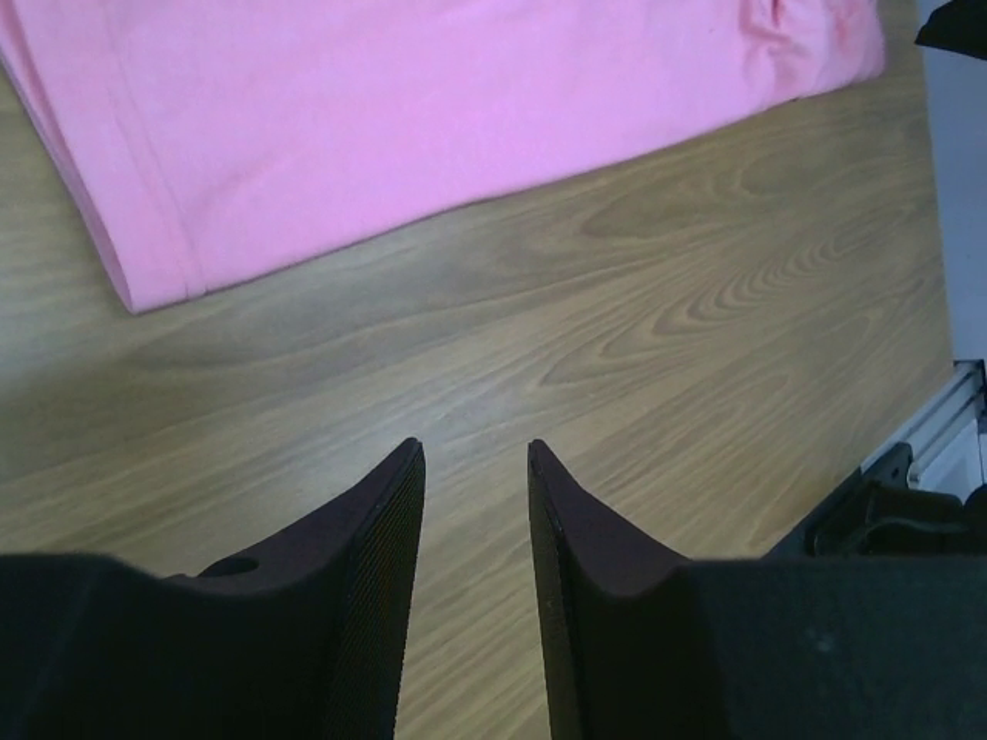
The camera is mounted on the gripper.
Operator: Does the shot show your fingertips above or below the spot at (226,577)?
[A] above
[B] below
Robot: A
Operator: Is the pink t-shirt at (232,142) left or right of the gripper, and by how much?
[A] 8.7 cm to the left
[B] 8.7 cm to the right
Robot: A
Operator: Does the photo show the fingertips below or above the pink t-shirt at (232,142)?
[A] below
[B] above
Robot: A
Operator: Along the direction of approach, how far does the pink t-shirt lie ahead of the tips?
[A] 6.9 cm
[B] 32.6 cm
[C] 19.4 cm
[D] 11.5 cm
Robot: D
